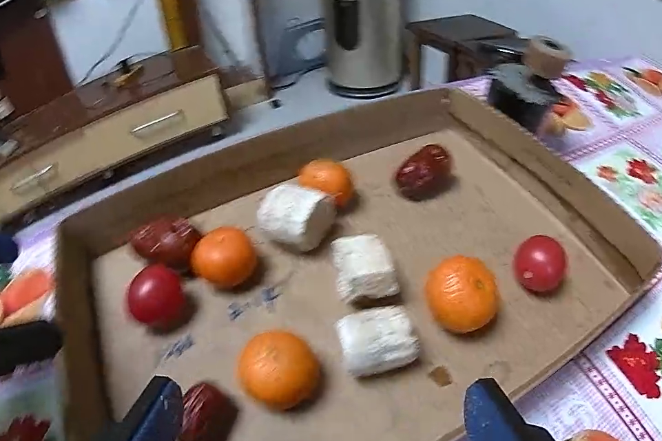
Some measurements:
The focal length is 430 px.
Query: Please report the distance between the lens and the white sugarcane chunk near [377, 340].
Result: 0.174 m
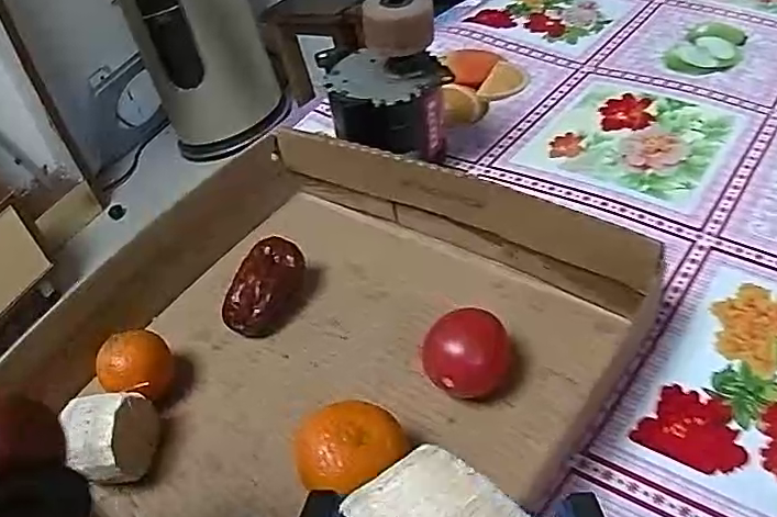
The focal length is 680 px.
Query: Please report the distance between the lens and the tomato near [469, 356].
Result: 0.223 m
